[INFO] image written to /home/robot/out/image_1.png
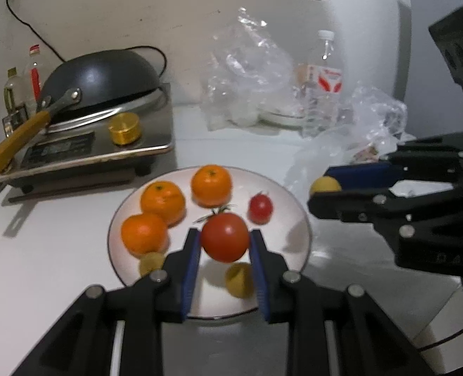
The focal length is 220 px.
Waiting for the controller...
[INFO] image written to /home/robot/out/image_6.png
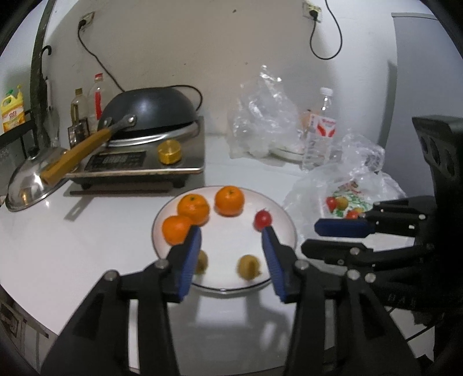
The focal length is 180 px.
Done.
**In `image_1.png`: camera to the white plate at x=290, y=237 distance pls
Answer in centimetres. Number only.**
18.7

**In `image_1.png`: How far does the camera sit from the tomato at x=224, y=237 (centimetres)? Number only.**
10.8

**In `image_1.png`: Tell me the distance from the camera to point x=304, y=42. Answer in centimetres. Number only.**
56.4

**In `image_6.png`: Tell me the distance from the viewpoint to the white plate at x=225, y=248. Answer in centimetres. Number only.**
20.8

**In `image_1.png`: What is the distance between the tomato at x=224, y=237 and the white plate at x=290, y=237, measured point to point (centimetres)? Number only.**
9.9

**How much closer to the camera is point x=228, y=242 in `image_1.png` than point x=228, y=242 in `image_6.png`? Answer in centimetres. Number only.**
11.0

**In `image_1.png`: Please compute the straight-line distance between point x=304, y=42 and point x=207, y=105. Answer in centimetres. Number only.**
46.6

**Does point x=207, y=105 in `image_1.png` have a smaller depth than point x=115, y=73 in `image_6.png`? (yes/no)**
Yes.

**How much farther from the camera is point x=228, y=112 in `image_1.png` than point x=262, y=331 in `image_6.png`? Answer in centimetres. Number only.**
30.0

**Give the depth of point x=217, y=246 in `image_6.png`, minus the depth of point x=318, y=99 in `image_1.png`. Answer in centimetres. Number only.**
-13.4

